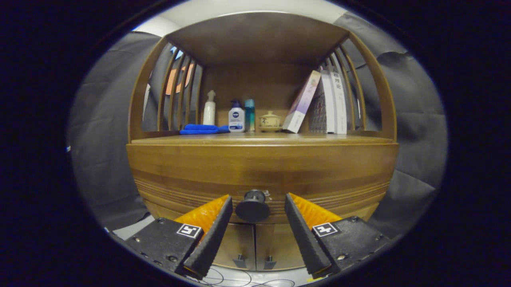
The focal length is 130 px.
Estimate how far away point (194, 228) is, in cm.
6.4
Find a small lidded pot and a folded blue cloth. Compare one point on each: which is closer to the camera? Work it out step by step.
Small lidded pot: at (270, 120), depth ≈ 42.7 cm
Folded blue cloth: at (199, 129), depth ≈ 37.1 cm
Comparison: 37.1 < 42.7
Closer: folded blue cloth
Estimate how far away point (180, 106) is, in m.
0.354
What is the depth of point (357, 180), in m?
0.149
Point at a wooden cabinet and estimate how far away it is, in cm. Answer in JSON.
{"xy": [261, 172], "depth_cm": 15.5}
